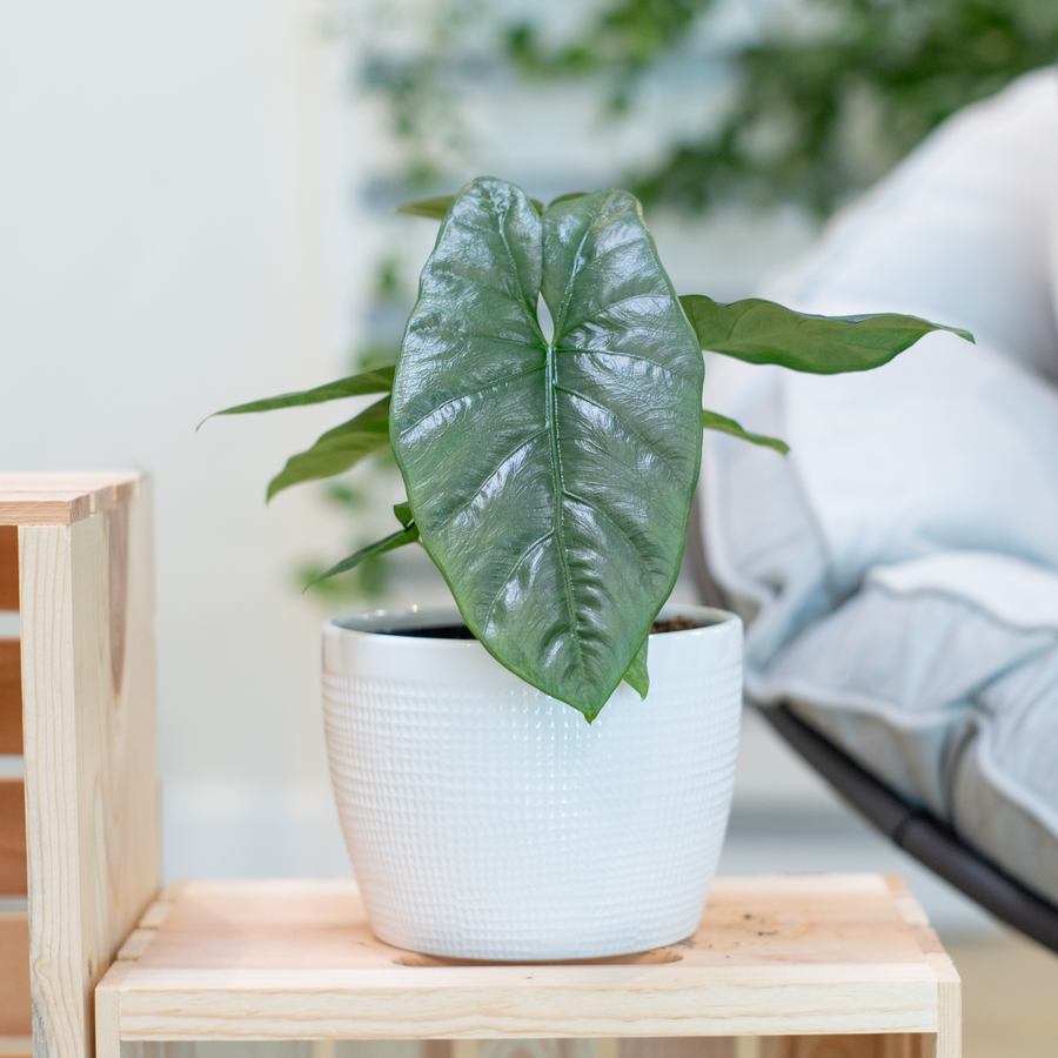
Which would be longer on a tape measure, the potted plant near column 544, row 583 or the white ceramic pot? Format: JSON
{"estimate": "potted plant"}
